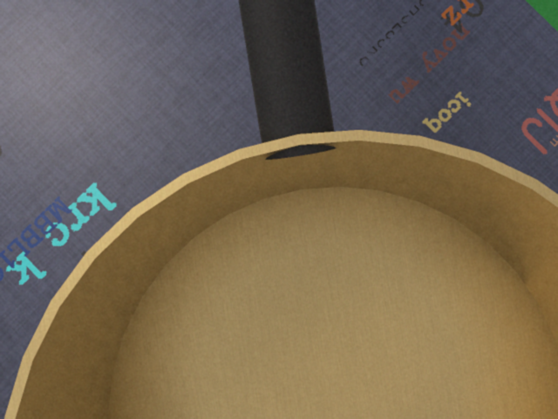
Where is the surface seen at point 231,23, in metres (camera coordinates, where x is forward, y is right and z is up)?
(0.360, -0.020, 0.079)

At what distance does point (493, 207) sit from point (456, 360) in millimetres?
85

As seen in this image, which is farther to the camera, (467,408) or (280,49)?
(467,408)

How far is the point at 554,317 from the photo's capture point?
33.1cm

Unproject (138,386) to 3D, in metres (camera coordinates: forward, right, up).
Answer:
(0.348, -0.058, -0.073)

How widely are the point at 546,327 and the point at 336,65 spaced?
139 millimetres

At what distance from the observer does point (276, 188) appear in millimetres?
329

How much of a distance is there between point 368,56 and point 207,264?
11.0 centimetres

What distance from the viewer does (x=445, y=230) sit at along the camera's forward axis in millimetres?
348

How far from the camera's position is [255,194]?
0.327 m

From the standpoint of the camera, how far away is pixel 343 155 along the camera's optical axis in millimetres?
267

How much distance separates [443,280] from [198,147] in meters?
0.116

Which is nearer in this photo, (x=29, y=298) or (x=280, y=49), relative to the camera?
(x=280, y=49)

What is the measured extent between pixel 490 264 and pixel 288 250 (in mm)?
83

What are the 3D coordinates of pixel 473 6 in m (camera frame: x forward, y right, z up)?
(0.358, 0.083, 0.086)

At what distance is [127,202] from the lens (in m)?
0.357

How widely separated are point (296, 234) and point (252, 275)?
2.5 centimetres

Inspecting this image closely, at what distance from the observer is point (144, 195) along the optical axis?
0.357 m

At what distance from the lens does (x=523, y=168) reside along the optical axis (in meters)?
0.353

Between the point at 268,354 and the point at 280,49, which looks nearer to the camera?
the point at 280,49

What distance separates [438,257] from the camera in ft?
1.141
